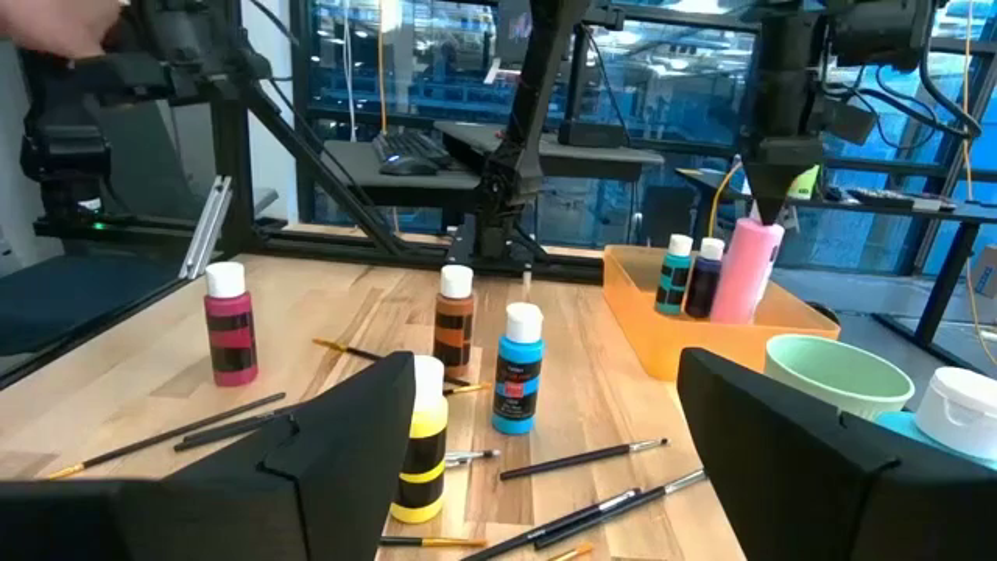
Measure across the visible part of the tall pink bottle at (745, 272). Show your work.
True size ≈ 4.9 cm
Edges: (723, 265), (765, 279)
Size in pixels = √((765 - 723)² + (279 - 265)²) = 44 px
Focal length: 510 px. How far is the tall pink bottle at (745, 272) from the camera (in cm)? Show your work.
Distance = focal length × true size / size in pixels = 510 × 4.9 / 44 = 56.8 cm
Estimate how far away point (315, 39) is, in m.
3.123
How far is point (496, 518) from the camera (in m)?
0.312
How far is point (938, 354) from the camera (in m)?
2.647
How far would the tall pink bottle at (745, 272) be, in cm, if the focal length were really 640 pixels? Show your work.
Distance = focal length × true size / size in pixels = 640 × 4.9 / 44 = 71.3 cm
